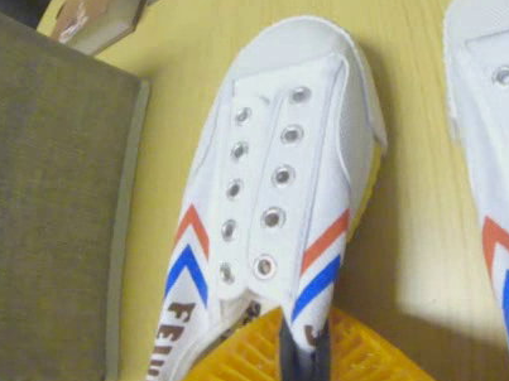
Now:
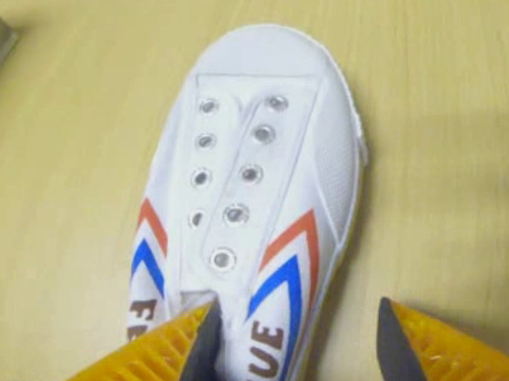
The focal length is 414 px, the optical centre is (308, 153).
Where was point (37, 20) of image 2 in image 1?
[163, 59]
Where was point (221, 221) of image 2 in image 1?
moved
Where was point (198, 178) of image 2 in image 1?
moved
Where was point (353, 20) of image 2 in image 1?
out of view
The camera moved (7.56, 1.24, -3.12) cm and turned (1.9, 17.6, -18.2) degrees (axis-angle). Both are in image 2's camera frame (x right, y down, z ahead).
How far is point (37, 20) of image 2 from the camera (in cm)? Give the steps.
In image 1: (163, 59)
Lens distortion: too large to triangulate
Depth by eye ≈ 31.4 cm
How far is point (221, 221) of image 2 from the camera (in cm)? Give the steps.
In image 1: it moved, so can't triangulate
Depth by eye ≈ 14.5 cm
